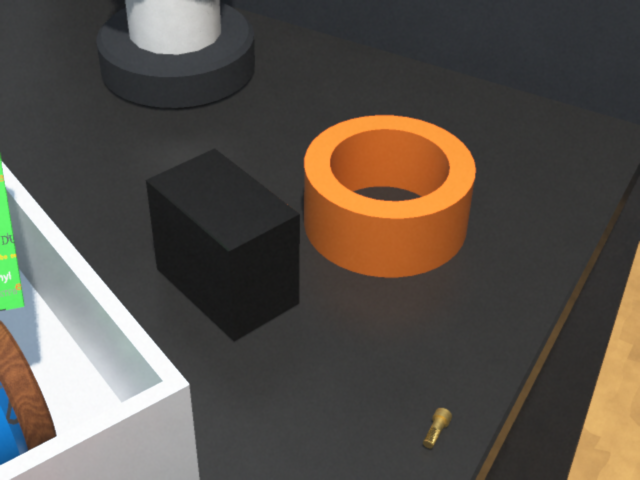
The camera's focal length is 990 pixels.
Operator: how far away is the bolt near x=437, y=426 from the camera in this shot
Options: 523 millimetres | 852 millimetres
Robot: 523 millimetres
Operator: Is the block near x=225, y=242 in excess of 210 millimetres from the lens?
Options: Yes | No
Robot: Yes
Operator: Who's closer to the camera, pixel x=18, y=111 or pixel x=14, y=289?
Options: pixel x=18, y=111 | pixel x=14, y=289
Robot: pixel x=14, y=289
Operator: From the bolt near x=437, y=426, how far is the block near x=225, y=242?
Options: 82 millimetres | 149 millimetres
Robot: 149 millimetres
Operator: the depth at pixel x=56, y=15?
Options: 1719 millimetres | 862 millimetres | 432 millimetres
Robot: 862 millimetres
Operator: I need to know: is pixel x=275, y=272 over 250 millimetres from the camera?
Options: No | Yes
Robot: Yes
